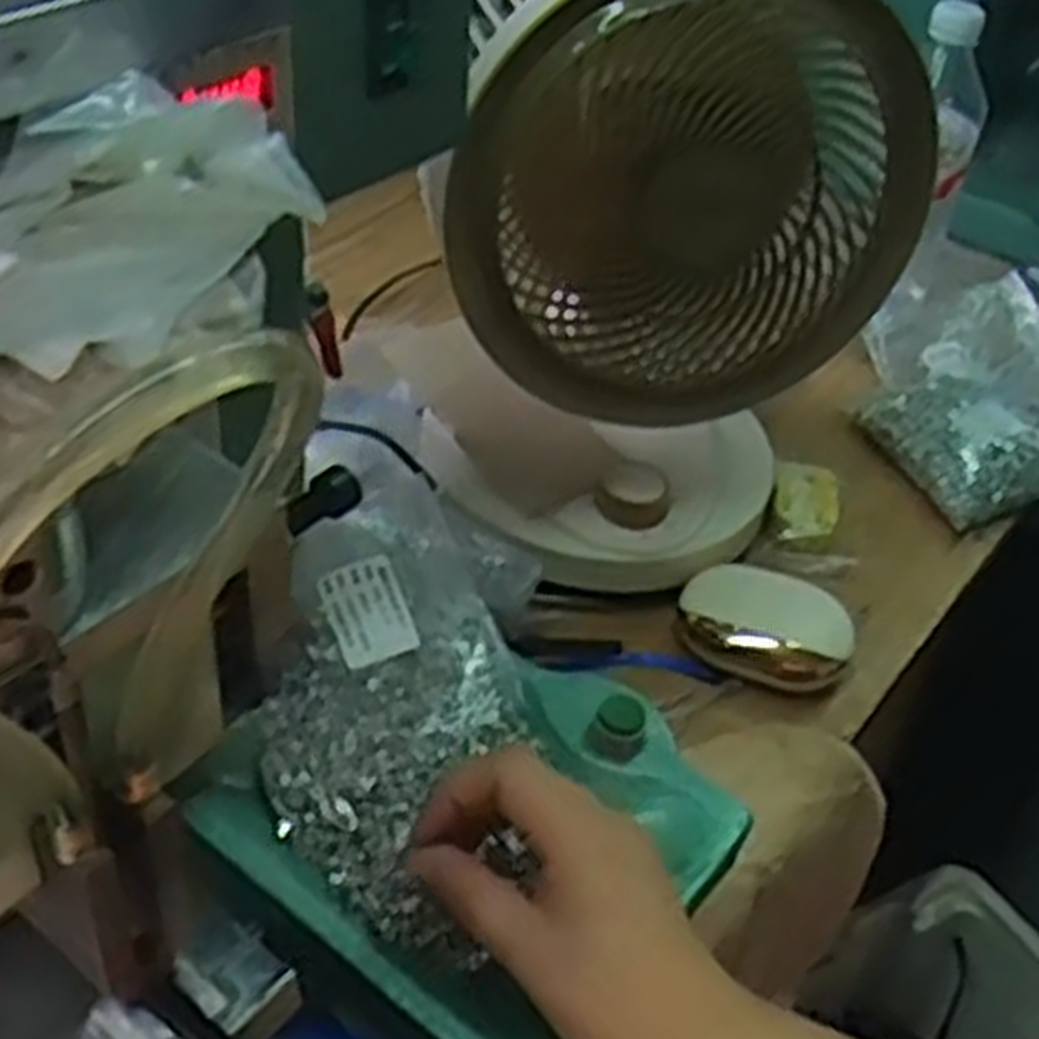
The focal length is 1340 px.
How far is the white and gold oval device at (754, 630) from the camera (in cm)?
67.7
